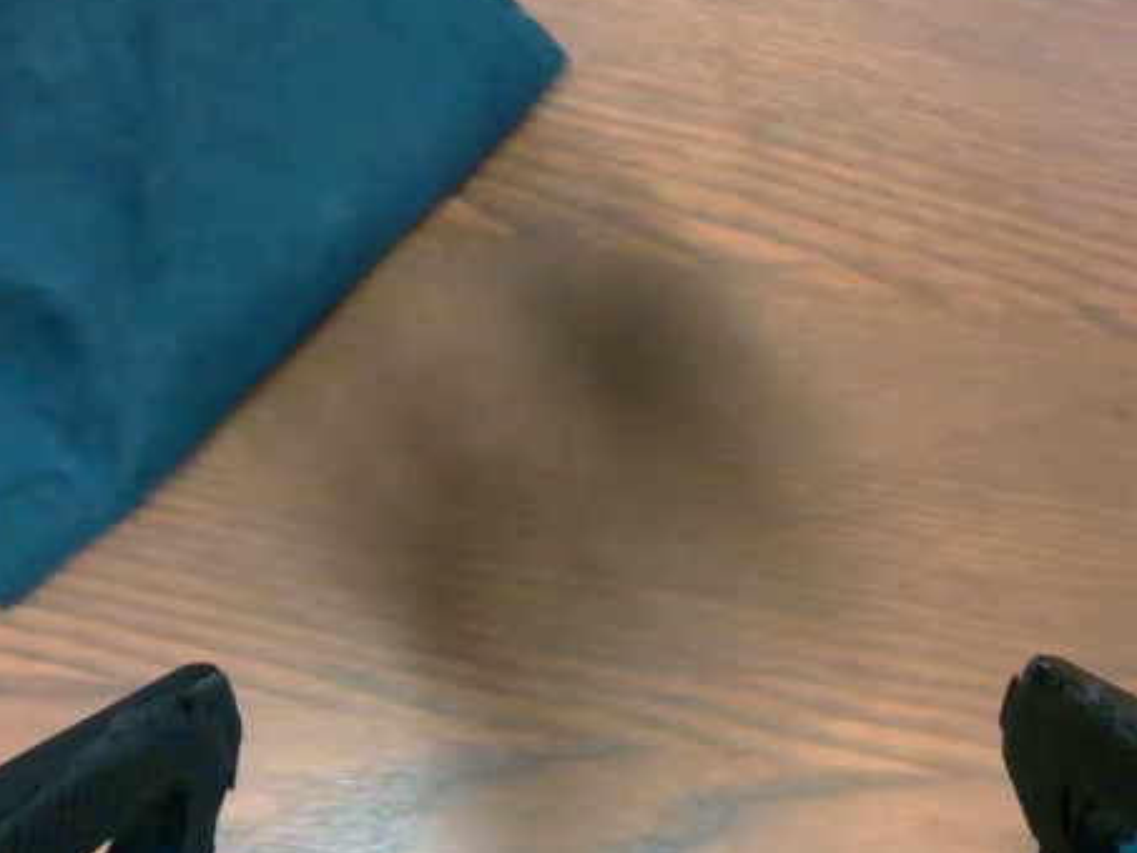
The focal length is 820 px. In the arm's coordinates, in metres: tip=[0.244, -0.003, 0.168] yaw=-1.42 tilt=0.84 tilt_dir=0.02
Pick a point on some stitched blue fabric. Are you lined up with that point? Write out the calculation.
Stitched blue fabric: at (141, 141)
Where the gripper would land, going straight down: (536, 723)
Error right in the image ≈ -0.145 m
Error up in the image ≈ 0.182 m
Image right, in the arm's axes = (cos(yaw), sin(yaw)) = (cos(-1.42), sin(-1.42)) = (0.150, -0.989)
Image up, in the arm's axes = (-sin(yaw), cos(yaw)) = (0.989, 0.150)
Move = error right × image right + error up × image up = -0.145 × (0.150, -0.989) + 0.182 × (0.989, 0.150) = (0.158, 0.171) m
Target = tip + move = (0.244, -0.003) + (0.158, 0.171) = (0.402, 0.168) m
Distance to move = √(0.158² + 0.171²) = 0.233 m
Lined up (within 0.02 m)? 0.233 ≥ 0.02, so no
